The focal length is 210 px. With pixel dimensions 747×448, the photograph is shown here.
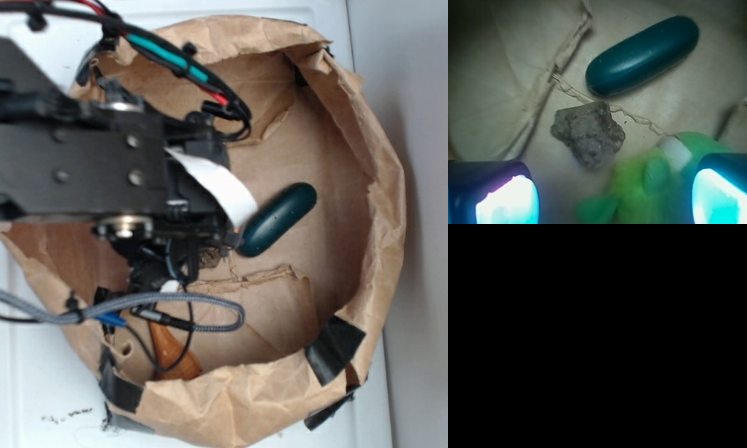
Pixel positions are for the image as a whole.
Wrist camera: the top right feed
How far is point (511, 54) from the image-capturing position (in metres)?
0.119

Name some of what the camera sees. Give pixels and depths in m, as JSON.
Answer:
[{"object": "brown paper bag", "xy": [495, 56], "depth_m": 0.119}]

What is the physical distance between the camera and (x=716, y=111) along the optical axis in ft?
0.415

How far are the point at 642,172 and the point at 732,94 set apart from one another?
0.084 meters

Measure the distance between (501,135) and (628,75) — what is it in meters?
0.076

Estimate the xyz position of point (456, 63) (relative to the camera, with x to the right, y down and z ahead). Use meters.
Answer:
(-0.083, -0.028, 0.117)

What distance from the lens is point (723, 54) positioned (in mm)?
128

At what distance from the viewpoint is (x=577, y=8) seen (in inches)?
4.68

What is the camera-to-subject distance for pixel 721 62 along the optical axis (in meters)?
0.128

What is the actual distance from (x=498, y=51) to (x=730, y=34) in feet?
0.483

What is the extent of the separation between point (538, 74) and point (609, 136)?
5.8 cm

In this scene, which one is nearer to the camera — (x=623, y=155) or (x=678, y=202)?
(x=678, y=202)

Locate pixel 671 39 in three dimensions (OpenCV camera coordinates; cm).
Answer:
(4.0, -4.0, 10.8)

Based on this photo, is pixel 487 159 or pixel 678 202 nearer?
pixel 678 202

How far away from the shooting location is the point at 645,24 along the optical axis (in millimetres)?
126

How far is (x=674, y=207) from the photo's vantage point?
8.8 cm

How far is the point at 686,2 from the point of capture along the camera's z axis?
0.124 metres
